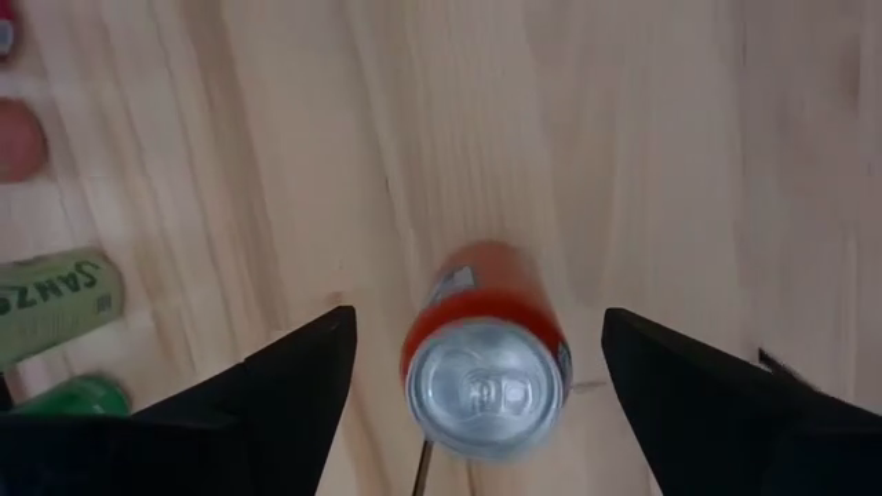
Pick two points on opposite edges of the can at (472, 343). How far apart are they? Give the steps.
Actual size: about 5.9 cm
Opposite edges: (418, 315), (567, 391)
Apparent size = sqrt((567 - 418)^2 + (391 - 315)^2) = 167 px
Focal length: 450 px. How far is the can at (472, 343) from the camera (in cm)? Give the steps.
Depth = focal length * actual size / apparent size = 450 * 5.9 / 167 = 15.9 cm
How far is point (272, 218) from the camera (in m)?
0.323
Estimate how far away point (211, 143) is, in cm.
31.7
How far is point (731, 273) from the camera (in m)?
0.257
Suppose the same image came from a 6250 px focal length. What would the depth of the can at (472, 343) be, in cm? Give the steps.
Depth = focal length * actual size / apparent size = 6250 * 5.9 / 167 = 220.8 cm
